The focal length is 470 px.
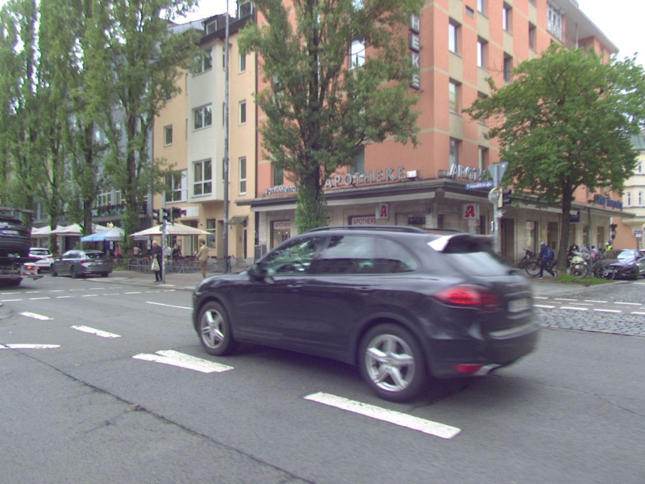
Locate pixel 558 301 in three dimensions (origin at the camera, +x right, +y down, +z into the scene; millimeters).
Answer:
(1853, 456, 3712)

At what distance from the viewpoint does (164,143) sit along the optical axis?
3976 centimetres

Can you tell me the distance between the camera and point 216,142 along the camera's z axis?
32589mm

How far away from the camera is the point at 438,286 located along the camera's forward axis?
418cm

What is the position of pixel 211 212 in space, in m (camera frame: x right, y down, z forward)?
(-8.11, -2.10, 34.85)

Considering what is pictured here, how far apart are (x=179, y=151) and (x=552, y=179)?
93.3ft

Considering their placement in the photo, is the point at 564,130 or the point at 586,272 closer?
the point at 586,272

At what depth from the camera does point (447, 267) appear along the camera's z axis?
15.4 ft

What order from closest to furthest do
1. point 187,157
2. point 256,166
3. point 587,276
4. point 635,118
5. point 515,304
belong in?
point 515,304 < point 587,276 < point 635,118 < point 256,166 < point 187,157

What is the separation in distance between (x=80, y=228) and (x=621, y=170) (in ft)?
115

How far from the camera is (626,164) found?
17638 mm

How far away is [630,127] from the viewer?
1765 cm

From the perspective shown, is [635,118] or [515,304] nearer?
[515,304]

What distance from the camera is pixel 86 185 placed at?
35697mm

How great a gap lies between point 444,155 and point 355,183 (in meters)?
4.96

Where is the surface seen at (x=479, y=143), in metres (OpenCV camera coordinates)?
(8.36, -5.12, 25.17)

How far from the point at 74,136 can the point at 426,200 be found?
33491mm

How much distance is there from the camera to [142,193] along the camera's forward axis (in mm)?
30962

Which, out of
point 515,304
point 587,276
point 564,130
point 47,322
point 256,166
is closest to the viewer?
point 515,304

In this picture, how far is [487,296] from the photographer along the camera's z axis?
389 cm

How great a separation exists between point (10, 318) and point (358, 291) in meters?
8.63

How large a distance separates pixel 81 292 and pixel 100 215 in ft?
101

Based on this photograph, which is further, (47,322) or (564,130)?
(564,130)
